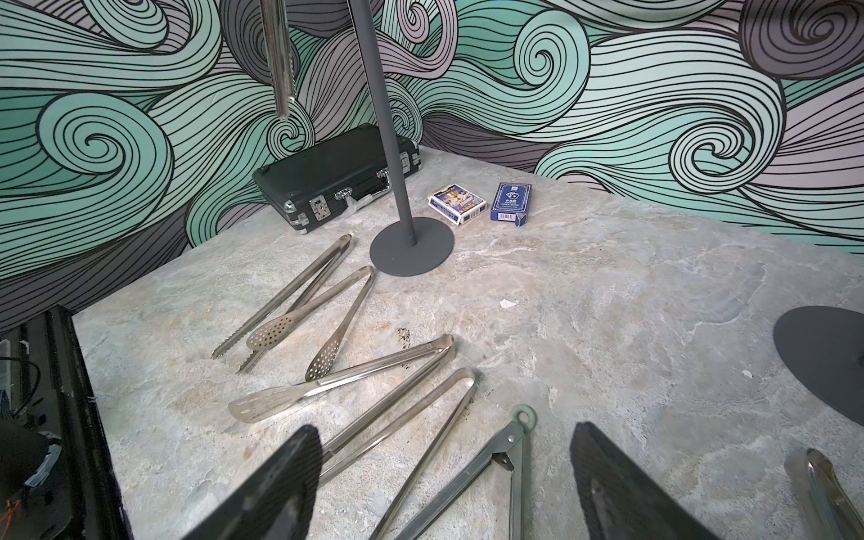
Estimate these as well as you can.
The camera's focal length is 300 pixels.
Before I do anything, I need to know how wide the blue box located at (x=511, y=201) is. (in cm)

6.2 centimeters

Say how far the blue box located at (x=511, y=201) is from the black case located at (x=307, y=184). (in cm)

38.2 centimeters

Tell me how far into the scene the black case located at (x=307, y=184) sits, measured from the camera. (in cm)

57.2 centimeters

